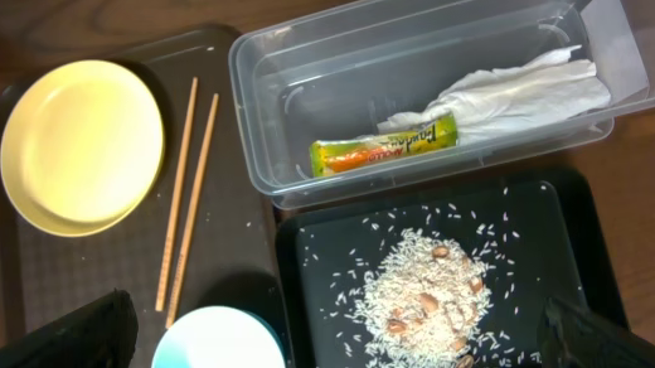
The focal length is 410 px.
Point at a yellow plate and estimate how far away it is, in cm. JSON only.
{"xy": [81, 150], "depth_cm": 43.9}
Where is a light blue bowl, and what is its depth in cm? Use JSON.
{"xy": [218, 362], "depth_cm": 38.0}
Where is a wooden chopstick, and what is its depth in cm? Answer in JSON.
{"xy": [213, 111], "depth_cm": 42.2}
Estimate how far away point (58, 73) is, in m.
0.44
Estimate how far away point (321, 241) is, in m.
0.39
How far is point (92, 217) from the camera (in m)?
0.43
